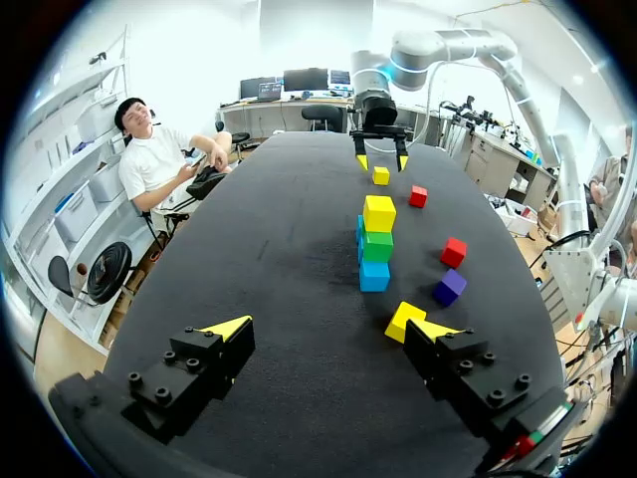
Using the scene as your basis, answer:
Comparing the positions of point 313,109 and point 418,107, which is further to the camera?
point 418,107

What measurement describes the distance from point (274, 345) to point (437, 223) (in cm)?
33.5

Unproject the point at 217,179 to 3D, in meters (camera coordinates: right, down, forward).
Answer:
(-0.482, -0.279, 0.793)

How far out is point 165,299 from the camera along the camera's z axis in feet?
0.713

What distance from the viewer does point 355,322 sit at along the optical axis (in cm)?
22.0

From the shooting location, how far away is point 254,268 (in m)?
0.268

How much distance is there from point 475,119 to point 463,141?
346 mm

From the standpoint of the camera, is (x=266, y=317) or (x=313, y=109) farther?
(x=313, y=109)

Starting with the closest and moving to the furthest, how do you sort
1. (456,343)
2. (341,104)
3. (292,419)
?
(456,343)
(292,419)
(341,104)

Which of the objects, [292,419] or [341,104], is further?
[341,104]

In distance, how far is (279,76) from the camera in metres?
2.222

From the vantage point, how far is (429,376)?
0.223ft

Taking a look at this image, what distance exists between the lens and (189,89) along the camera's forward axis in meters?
1.491

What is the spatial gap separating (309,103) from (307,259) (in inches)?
93.19

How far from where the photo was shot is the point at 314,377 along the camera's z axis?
6.85 inches

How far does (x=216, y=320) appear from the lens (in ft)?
0.685

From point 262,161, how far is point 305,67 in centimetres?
279.2

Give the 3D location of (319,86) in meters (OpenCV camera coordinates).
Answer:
(-0.113, -2.153, 2.274)

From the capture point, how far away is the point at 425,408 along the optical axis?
144 millimetres

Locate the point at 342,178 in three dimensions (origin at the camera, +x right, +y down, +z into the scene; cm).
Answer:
(3.3, -14.5, 45.3)

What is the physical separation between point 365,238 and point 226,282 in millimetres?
185

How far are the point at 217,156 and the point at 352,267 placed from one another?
3.365 ft

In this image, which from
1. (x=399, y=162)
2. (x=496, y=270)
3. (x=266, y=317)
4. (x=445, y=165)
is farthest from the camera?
(x=445, y=165)
